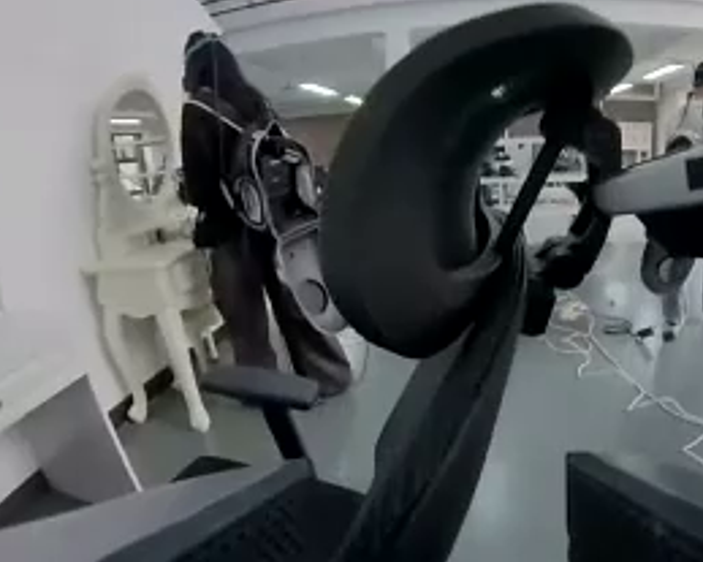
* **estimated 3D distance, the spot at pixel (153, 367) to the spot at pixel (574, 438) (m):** 1.98
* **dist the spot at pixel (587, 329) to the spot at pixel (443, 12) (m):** 3.63
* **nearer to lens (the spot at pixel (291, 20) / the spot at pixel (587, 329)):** spot at pixel (587, 329)
